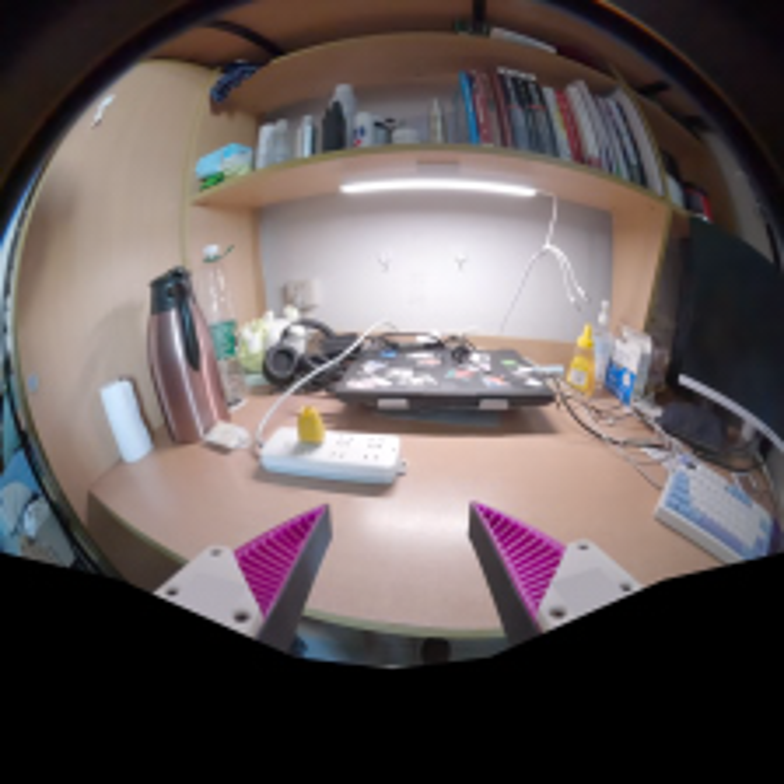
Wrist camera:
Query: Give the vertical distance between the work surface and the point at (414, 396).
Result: 0.053 m
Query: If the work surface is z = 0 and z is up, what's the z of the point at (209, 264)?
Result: 0.285 m
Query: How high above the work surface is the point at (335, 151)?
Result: 0.461 m
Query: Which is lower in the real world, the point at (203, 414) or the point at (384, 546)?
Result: The point at (384, 546)
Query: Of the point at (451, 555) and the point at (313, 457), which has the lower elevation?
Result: The point at (451, 555)
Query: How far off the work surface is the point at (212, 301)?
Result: 0.210 m
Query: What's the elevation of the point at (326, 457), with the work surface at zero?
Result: 0.030 m
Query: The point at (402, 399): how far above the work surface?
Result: 0.049 m
